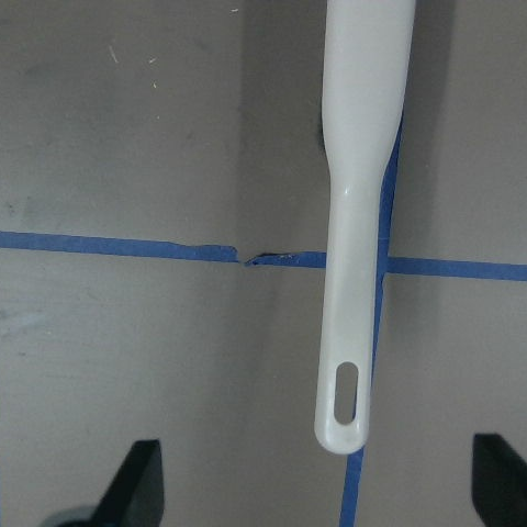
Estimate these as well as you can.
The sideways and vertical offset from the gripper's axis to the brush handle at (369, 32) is 2.9 cm to the right and 15.4 cm up.
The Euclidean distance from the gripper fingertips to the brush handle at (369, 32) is 17.7 cm.
